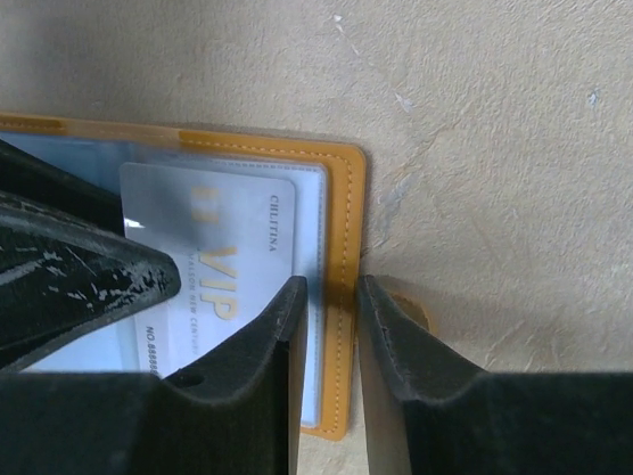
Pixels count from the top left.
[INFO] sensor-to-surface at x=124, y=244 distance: 5.0 inches
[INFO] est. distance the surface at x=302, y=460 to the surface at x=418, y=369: 5.1 inches
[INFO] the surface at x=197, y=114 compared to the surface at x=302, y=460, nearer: the surface at x=197, y=114
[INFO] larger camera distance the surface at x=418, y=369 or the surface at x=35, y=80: the surface at x=35, y=80
